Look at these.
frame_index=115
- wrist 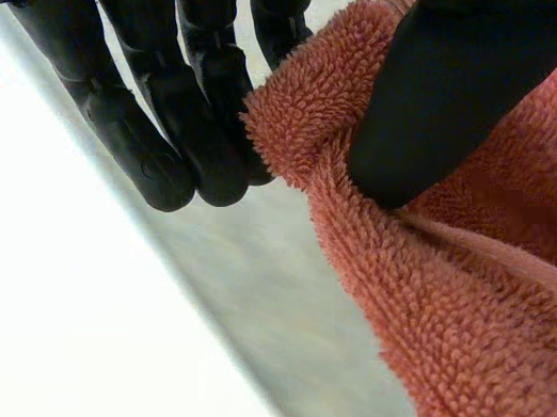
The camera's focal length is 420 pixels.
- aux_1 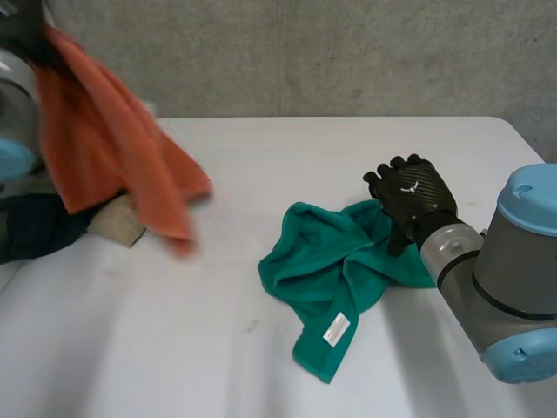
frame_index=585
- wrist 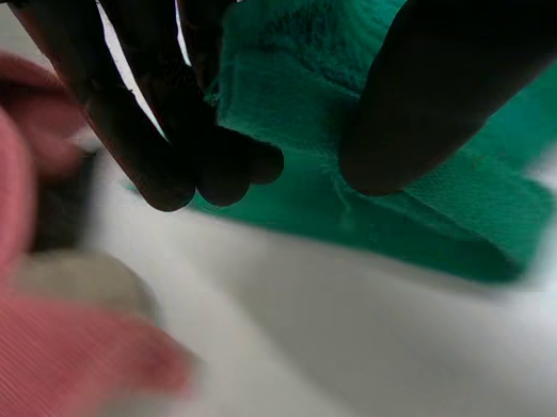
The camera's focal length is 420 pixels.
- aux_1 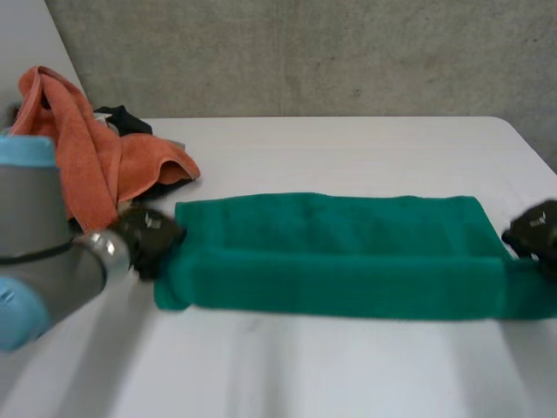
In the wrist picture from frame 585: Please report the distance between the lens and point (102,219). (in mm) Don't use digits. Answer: three hundred eleven millimetres
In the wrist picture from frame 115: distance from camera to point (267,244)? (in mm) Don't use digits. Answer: five hundred twenty-four millimetres
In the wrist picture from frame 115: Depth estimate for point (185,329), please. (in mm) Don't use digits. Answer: five hundred twenty-nine millimetres
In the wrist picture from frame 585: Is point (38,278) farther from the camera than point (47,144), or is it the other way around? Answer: point (47,144)
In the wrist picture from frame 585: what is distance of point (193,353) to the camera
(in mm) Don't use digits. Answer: two hundred twenty-seven millimetres
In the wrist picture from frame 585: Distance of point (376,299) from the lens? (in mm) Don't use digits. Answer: two hundred thirteen millimetres
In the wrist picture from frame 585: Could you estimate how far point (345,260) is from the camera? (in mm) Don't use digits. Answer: two hundred twenty-seven millimetres
